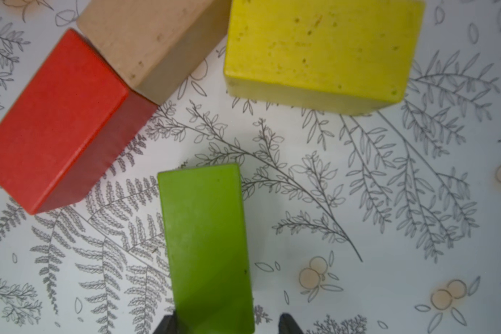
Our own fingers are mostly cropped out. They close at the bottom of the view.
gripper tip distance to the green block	32 millimetres
